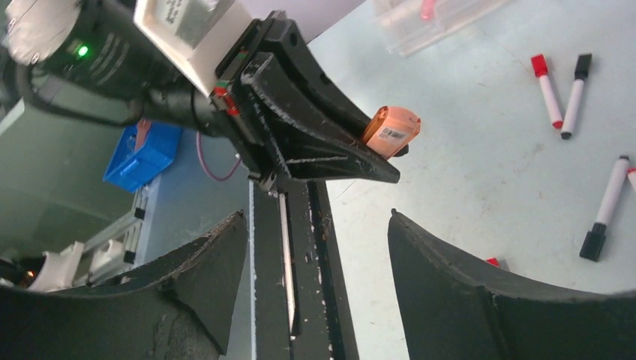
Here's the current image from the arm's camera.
Which side of the black-capped white marker at x=581, y=71 do I put my fingers on to slide it closer to the gripper, left or right, in the camera view? Return JSON. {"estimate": "right"}
If the image were mistakenly rotated 180 degrees, which side of centre would the black-capped white marker at x=581, y=71 land on, left or right? Return JSON. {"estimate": "left"}
Cropping away the half of the image without the red-capped marker at x=539, y=67, which half would be kept, left or right? Return JSON. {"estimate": "right"}
